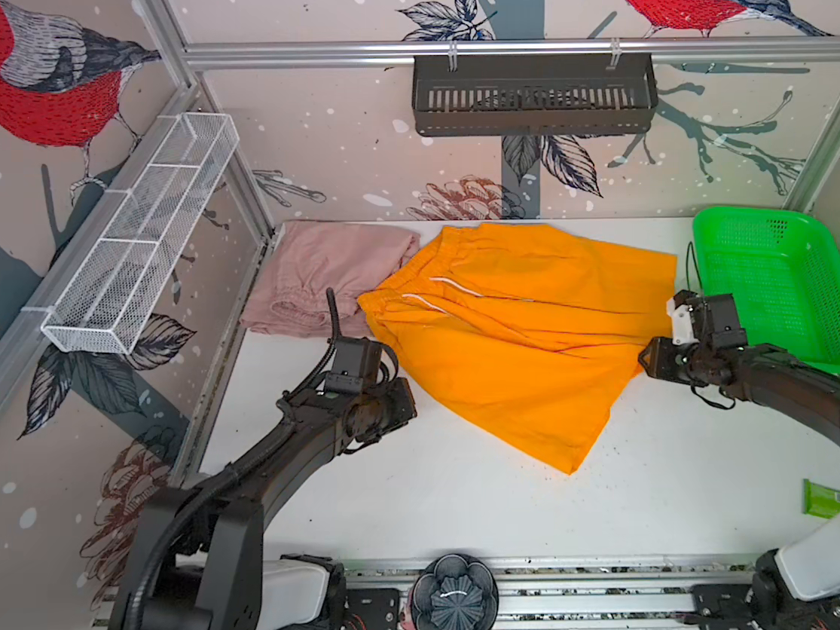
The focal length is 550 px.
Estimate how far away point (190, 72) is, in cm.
94.7
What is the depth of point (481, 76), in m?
0.940
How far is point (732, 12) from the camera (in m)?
0.924
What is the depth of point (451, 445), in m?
0.903
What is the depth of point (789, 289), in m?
1.105
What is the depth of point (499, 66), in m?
0.944
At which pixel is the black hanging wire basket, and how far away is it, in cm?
(481, 95), 107.6 cm
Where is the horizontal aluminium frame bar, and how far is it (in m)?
(429, 53), 0.916 m
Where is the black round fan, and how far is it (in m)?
(454, 597), 0.753 m
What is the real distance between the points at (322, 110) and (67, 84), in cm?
40.7
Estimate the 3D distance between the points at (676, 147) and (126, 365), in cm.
105.5
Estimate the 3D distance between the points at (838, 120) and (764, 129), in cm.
12.6
